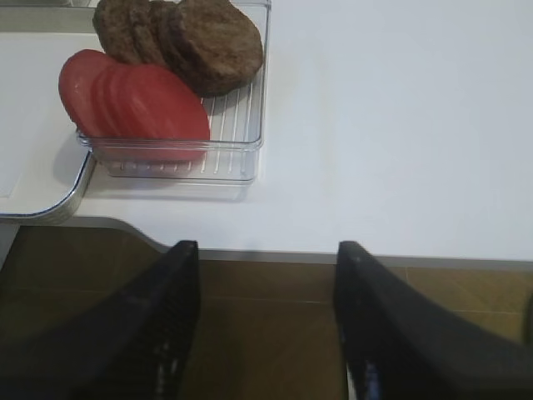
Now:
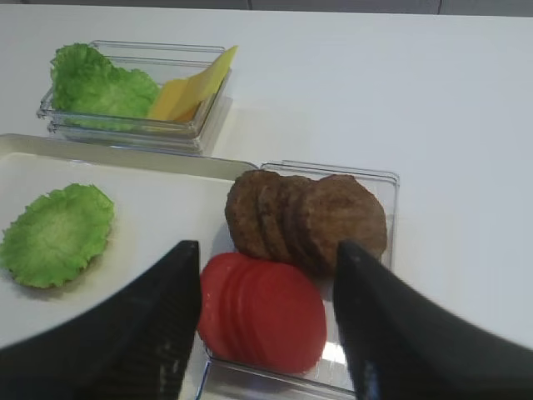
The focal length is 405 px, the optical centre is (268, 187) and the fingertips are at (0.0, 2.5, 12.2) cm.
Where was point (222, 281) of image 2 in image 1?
[92, 73]
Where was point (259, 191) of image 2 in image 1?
[131, 7]
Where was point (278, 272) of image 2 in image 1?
[155, 71]
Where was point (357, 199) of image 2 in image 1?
[232, 19]
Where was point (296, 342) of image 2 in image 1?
[177, 128]
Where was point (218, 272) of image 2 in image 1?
[87, 65]
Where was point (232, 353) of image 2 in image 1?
[110, 134]
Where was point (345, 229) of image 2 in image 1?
[221, 40]
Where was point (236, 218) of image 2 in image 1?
[105, 24]
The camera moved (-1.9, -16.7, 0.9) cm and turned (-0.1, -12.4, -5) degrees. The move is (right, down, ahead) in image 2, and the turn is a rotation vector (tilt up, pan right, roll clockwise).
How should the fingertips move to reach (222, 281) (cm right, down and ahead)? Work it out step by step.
In image 1: (92, 73)
Lens distortion: small
Without the rotation = (92, 73) rotated by (0.1, 12.4, 5) degrees = (198, 69)
Shift in y = 69 − 281 = -212 px
Pixels from centre = 69 − 187 = -118 px
Depth = (focal length × move down − pixels from centre × move ahead) ÷ shift = (405 × (-16.7) − (-118) × 0.9) ÷ (-212) = (-6763.5 − (-106.2)) ÷ (-212) = -6657.3 ÷ (-212) = 31.4 cm
Right of the camera = (x − centre x) × depth ÷ focal length = (222 − 268) × 31.4 ÷ 405 = -3.6 cm
Down from the camera = (y − centre y) × depth ÷ focal length = (281 − 187) × 31.4 ÷ 405 = 7.3 cm
Offset = (right, down, depth) − fingertips = (-3.6, 7.3, 31.4) − (0.0, 2.5, 12.2) = (-3.6, 4.8, 19.2) cm
Is that point where the fingertips would close? no
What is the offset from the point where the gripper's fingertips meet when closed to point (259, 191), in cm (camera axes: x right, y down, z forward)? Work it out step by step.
In image 1: (131, 7)
Lens distortion: small
Without the rotation = (131, 7) rotated by (0.1, 12.4, 5) degrees = (238, 7)
Shift in y = 7 − 191 = -184 px
Pixels from centre = 7 − 187 = -180 px
Depth = (focal length × move down − pixels from centre × move ahead) ÷ shift = (405 × (-16.7) − (-180) × 0.9) ÷ (-184) = (-6763.5 − (-162)) ÷ (-184) = -6601.5 ÷ (-184) = 35.9 cm
Right of the camera = (x − centre x) × depth ÷ focal length = (259 − 268) × 35.9 ÷ 405 = -0.8 cm
Down from the camera = (y − centre y) × depth ÷ focal length = (191 − 187) × 35.9 ÷ 405 = 0.4 cm
Offset = (right, down, depth) − fingertips = (-0.8, 0.4, 35.9) − (0.0, 2.5, 12.2) = (-0.8, -2.1, 23.7) cm
Is that point where the fingertips would close? no
